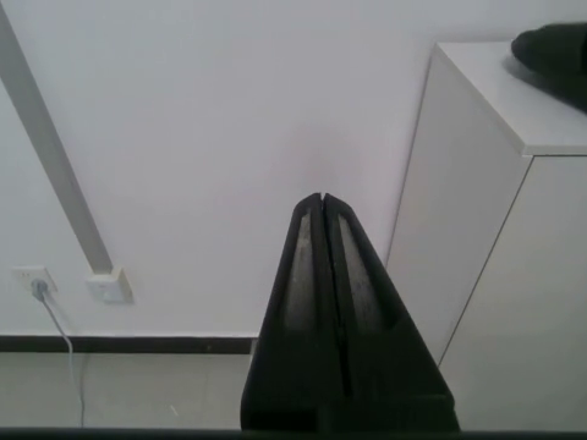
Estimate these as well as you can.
Distance of the cabinet located at (511, 256) from camera < 9 inches? (yes/no) Answer: No.
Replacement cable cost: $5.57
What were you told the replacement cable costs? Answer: $5.57
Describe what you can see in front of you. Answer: Dark gripper fingers point up the middle of the view toward a plain white wall. A white cabinet stands on the right with a dark object on top, partly out of view. On the left are a grey strip running down the wall, wall sockets with a cable plugged in, and a dark baseboard above a pale floor.
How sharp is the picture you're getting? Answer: Slightly soft, but clear enough
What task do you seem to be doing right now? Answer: No clear task; nothing is visibly being handled
Could you check if pixel (314, 171) is closer to the camera than 50 inches? (yes/no) Answer: Yes.
